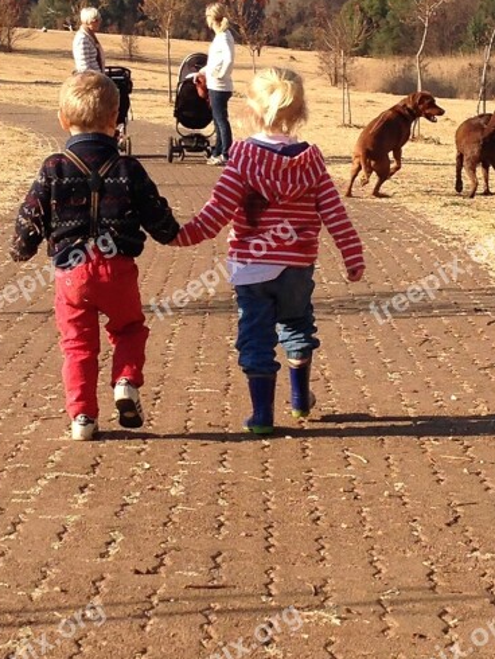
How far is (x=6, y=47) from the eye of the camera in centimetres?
6311

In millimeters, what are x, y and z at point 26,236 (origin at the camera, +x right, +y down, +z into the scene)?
(-949, -401, 6573)

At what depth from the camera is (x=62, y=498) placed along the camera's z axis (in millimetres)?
5909

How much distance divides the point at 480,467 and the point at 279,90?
1.82 m

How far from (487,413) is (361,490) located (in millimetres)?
1490

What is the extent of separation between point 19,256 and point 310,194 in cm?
130

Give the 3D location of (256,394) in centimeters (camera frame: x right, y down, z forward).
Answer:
(4, 29, 681)

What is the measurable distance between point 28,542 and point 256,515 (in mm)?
865

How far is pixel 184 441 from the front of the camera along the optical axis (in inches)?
267

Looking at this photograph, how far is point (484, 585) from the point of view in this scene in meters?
4.93

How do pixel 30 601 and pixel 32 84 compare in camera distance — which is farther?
pixel 32 84

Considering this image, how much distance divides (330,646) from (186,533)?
1.16m

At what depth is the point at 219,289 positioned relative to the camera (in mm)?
11008

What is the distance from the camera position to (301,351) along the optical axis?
6940 mm

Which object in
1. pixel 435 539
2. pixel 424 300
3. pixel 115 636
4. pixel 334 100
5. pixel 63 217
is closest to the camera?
pixel 115 636

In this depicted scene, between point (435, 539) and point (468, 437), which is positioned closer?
point (435, 539)

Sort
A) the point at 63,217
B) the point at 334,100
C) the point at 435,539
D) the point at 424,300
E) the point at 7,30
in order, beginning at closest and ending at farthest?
the point at 435,539 < the point at 63,217 < the point at 424,300 < the point at 334,100 < the point at 7,30

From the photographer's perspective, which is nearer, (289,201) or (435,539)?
(435,539)

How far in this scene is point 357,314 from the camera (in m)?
10.1

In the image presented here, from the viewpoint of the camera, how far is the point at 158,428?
7.03 meters

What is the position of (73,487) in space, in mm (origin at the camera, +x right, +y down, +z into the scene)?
(-687, 624, 6053)

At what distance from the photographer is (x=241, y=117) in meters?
6.76

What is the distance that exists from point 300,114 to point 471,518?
2.01m
